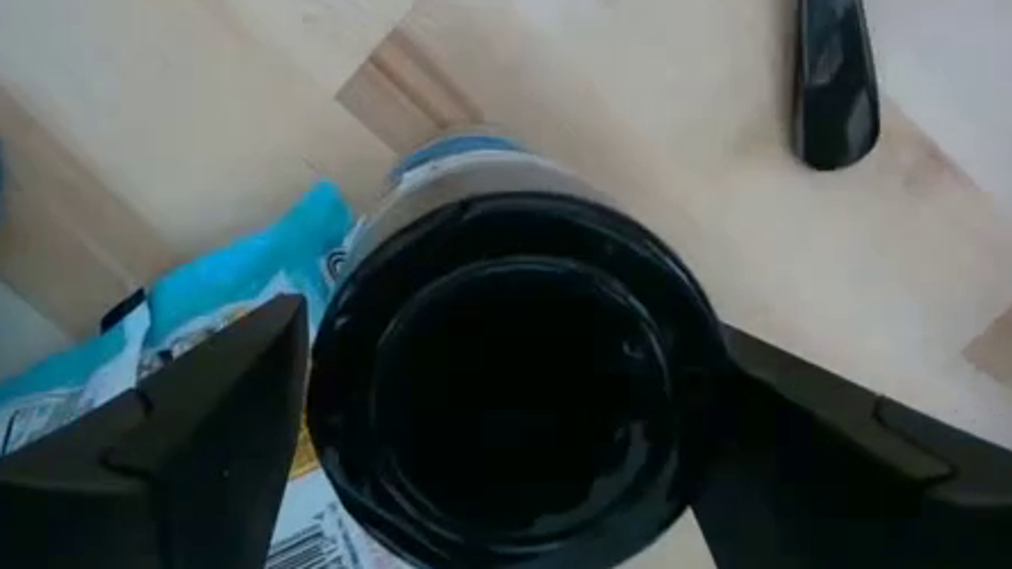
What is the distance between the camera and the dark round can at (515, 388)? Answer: It's 8 cm away.
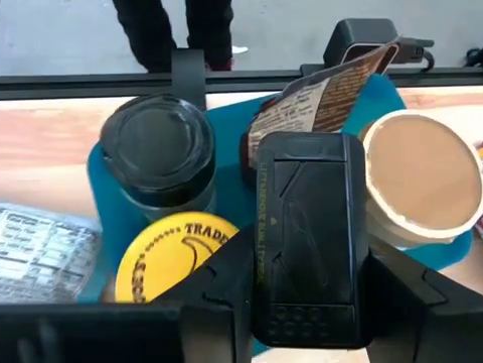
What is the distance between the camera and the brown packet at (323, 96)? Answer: It's 16 cm away.
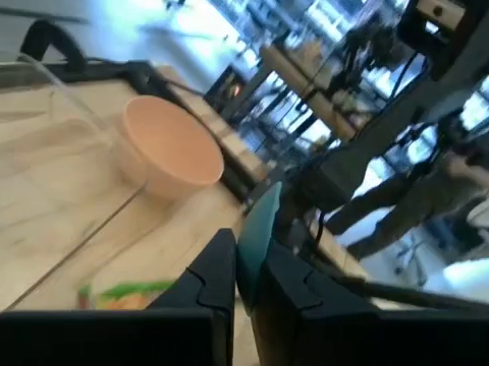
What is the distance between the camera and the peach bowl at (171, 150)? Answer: It's 48 cm away.
